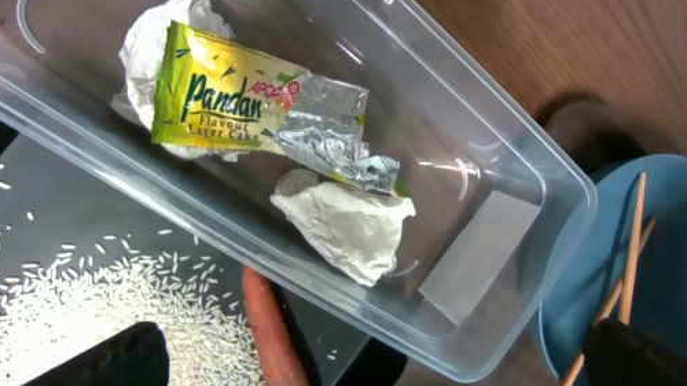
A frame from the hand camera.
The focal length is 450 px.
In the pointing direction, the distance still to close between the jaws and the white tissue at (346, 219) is 15.6 cm.
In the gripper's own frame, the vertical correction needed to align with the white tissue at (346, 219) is 6.0 cm down.
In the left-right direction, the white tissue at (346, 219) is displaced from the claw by 1.5 cm left.
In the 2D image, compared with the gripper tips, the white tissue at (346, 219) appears higher.
